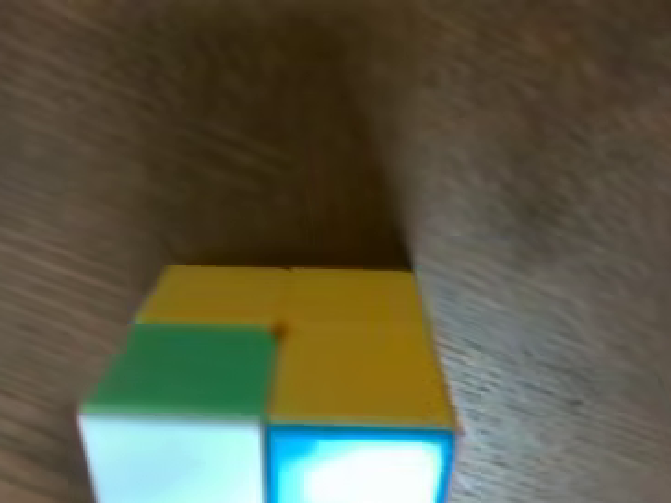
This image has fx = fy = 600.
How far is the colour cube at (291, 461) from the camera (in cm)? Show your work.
Physical size ≈ 4.8 cm
Edges: (88, 458), (451, 465)
Apparent size = √((451 - 88)² + (465 - 458)²) = 363 px
Distance = focal length × physical size / apparent size = 600 × 4.8 / 363 = 7.9 cm
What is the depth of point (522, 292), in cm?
12.0
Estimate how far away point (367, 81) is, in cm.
10.2
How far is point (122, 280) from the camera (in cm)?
12.3
